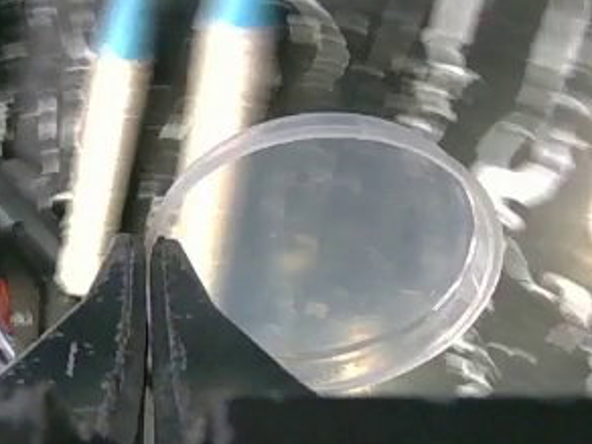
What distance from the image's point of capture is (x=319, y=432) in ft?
0.114

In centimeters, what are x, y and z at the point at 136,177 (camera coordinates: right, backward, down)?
(-8.8, -43.0, -2.4)

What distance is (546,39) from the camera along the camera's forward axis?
0.238m

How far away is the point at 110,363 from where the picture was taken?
8.6cm

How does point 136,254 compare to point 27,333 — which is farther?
point 27,333

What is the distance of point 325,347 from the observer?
5.80 inches

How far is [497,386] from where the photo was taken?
280 millimetres

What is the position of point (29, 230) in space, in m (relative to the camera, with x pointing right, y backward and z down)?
(-0.195, -0.564, 0.007)

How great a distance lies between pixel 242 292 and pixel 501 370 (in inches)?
6.16

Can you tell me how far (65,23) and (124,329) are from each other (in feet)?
1.327

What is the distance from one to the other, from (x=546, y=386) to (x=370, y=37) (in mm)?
128

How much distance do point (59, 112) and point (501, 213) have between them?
12.57 inches

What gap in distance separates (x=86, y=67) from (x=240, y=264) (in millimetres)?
342

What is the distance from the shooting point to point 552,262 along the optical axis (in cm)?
25.5

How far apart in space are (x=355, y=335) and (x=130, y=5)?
0.870 ft

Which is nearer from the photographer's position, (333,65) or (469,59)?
(469,59)

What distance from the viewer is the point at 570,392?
0.855 feet

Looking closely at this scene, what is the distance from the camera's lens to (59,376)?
0.080 meters

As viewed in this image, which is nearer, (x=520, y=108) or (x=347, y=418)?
(x=347, y=418)

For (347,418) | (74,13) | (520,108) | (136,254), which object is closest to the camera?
(347,418)

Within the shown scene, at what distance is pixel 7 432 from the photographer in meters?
0.033

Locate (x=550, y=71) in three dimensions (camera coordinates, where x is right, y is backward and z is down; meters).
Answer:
(0.072, -0.240, -0.044)

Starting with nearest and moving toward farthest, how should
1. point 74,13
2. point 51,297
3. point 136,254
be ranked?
point 136,254, point 74,13, point 51,297
